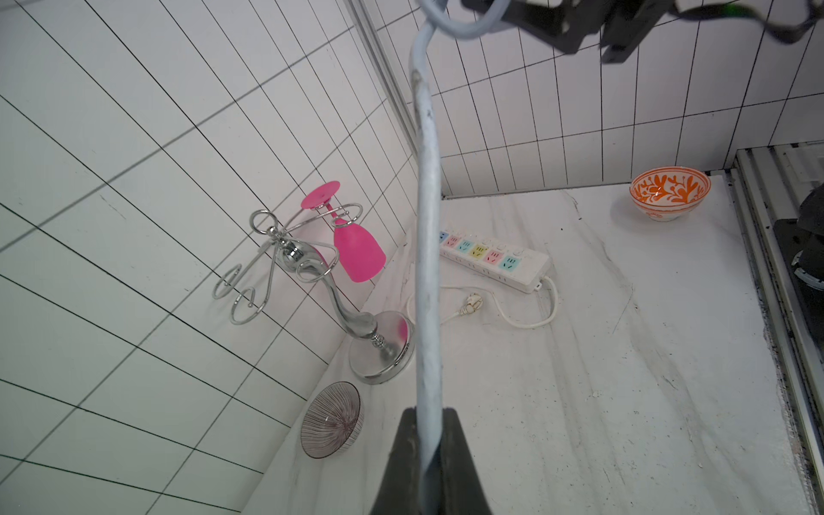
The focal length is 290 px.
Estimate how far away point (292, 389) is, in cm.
57.9
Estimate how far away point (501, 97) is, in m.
0.668
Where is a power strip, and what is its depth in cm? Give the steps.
Location: (516, 265)
Edges: (487, 276), (498, 240)
Apparent span = √((498 − 487)² + (276 − 240)²) = 38 px
Real span ≈ 8.0 cm
Depth = focal length × real span / apparent span = 290 × 8.0 / 38 = 61.1 cm
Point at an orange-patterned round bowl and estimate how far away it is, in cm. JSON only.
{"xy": [667, 190], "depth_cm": 54.5}
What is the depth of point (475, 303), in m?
0.561
